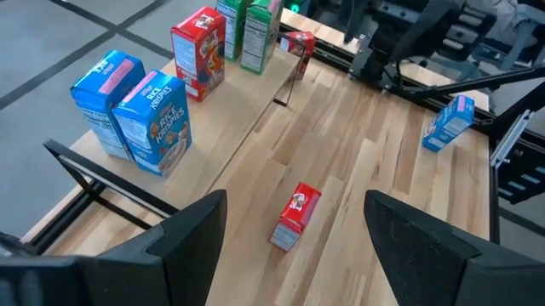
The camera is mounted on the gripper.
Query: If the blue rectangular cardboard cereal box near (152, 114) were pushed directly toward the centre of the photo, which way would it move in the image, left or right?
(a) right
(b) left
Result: a
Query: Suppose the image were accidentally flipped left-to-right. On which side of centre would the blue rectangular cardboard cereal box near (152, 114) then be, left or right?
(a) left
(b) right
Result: b
